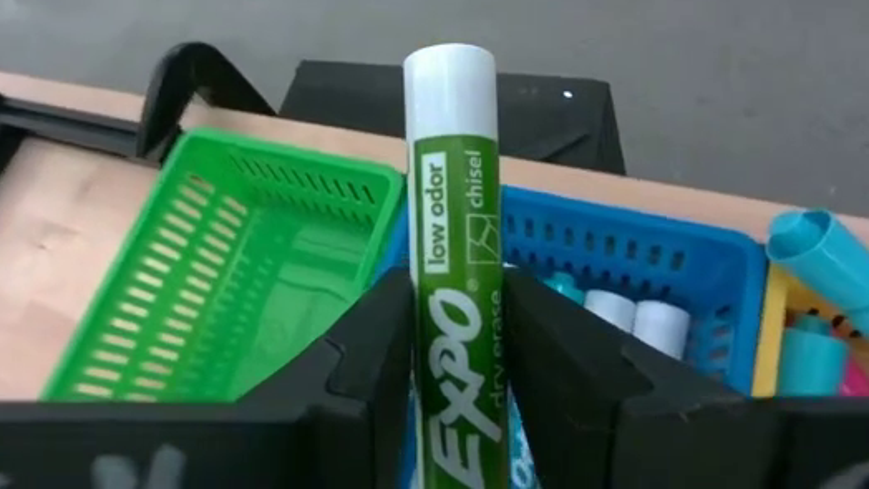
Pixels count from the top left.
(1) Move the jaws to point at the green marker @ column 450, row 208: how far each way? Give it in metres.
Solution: 0.00 meters left, 0.02 meters up
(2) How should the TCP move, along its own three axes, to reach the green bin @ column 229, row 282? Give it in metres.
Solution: 0.10 meters left, 0.08 meters down, 0.14 meters forward
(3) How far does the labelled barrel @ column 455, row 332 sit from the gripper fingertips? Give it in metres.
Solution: 0.02 meters
